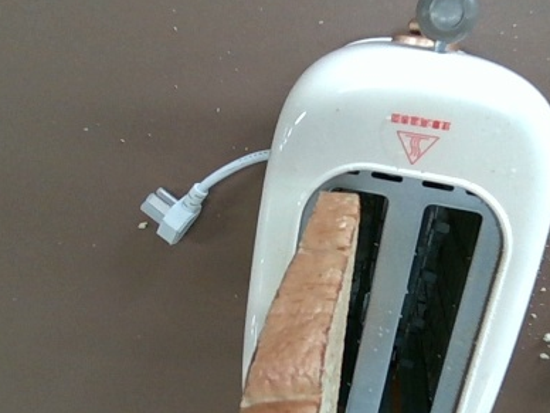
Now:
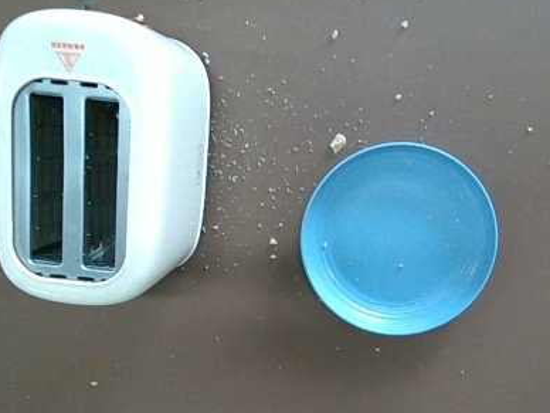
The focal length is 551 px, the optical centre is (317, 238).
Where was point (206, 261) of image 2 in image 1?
hidden
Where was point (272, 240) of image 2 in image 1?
[548, 336]
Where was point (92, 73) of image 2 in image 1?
[453, 170]
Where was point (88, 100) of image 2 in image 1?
[430, 206]
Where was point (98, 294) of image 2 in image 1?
out of view
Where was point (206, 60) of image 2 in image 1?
hidden
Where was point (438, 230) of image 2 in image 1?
out of view
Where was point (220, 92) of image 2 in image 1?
hidden
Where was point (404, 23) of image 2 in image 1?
out of view
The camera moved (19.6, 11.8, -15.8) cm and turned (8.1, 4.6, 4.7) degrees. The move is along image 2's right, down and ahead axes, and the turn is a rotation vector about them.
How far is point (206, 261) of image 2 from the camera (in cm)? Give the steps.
Same point in image 1: hidden, so can't triangulate
Depth ≈ 58.0 cm
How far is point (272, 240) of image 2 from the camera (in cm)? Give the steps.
Same point in image 1: (548, 336)
Lens distortion: small
Without the rotation = (548, 336) rotated by (-8.1, -4.6, -4.7) degrees = (515, 397)
Parallax in x = 515 − 272 = 243 px
Pixels from centre = 515 − 317 = 198 px
Depth = (focal length × move right − pixels from centre × move ahead) / parallax = (551 × 19.6 − 198 × (-15.8)) / 243 = (10799.6 − (-3128.4)) / 243 = 13928 / 243 = 57.3 cm
